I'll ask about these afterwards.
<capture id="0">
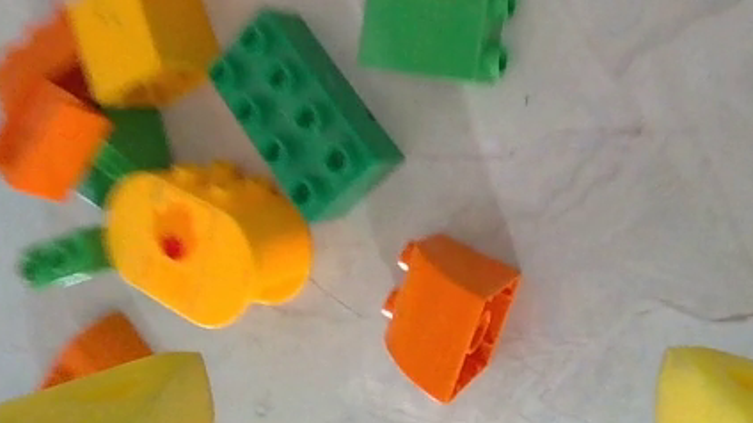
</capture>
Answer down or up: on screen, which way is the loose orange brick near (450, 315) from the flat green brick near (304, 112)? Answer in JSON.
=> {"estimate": "down"}
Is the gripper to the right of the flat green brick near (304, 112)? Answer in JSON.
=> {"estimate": true}
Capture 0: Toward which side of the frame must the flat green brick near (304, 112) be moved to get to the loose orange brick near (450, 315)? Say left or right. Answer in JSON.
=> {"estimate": "right"}
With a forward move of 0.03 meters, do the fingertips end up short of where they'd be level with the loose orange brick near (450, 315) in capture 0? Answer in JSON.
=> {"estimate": true}
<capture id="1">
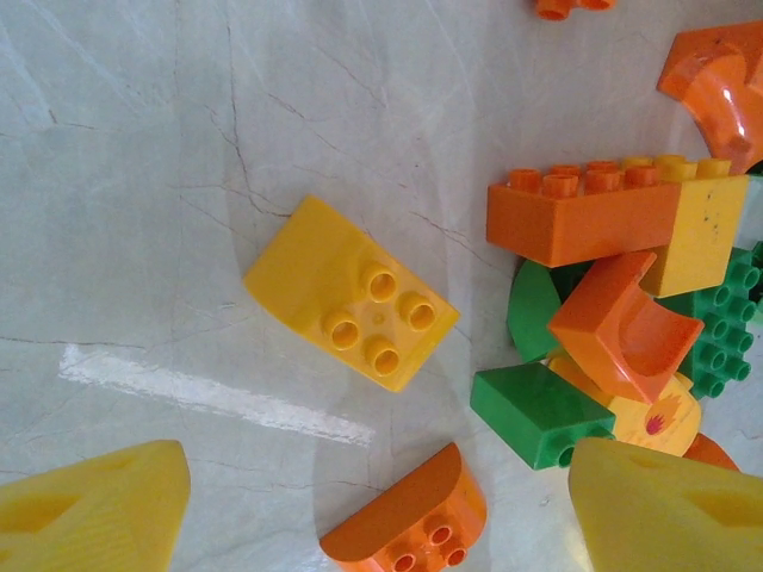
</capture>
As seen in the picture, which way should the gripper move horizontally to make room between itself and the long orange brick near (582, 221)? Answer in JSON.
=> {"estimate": "left"}
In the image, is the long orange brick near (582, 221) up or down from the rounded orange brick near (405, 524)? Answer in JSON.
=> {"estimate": "up"}
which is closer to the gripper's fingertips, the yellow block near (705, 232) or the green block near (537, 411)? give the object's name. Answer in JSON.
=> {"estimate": "green block"}
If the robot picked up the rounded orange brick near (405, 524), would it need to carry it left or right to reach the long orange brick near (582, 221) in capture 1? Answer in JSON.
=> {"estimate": "right"}
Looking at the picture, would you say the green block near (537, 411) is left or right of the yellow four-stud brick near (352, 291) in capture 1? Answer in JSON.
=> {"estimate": "right"}
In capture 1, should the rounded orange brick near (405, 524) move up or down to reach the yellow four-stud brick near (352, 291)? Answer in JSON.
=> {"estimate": "up"}
